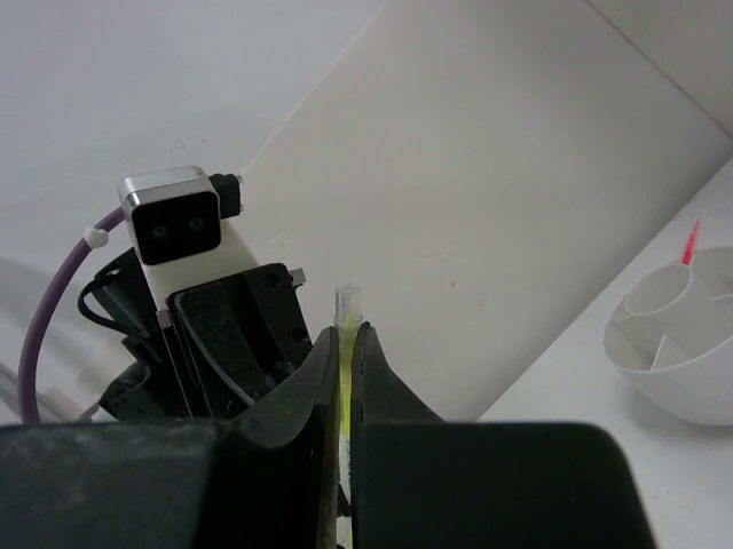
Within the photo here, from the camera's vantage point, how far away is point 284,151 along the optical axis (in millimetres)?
724

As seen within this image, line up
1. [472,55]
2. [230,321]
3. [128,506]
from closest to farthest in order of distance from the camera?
[128,506] < [230,321] < [472,55]

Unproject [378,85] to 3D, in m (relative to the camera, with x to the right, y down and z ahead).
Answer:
(0.015, -0.302, 0.707)

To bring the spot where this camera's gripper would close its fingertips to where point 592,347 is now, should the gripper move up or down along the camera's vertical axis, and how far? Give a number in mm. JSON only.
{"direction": "down", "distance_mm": 77}

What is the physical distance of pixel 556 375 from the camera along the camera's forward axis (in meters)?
0.64

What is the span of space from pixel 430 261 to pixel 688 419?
1.376 feet

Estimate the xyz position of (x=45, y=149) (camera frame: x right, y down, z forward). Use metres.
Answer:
(-0.534, -0.212, 0.738)

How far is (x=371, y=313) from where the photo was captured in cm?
75.3

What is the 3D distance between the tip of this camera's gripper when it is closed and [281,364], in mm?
79

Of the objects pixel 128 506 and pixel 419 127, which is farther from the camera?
pixel 419 127

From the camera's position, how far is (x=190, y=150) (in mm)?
732

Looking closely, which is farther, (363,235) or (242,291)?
(363,235)

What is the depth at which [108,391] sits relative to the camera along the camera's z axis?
0.35m

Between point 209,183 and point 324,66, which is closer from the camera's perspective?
point 209,183

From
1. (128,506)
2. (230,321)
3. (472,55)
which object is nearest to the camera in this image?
(128,506)

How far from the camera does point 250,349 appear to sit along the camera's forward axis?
0.702ft

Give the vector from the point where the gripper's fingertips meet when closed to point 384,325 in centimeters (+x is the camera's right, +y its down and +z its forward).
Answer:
(3.1, 6.1, 60.7)

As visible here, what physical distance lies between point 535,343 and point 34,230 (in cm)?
86.4

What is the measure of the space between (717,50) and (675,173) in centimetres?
17.9

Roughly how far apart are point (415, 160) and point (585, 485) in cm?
72.1

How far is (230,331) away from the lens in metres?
0.21

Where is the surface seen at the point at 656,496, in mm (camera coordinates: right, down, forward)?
(253, 193, 393)

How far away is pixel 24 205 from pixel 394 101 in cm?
64.0

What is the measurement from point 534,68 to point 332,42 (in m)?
0.32

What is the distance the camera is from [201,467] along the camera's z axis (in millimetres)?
31

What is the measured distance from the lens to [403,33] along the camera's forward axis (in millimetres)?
696

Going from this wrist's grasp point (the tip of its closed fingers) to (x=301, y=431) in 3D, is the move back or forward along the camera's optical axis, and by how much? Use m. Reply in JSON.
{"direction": "back", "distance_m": 0.084}
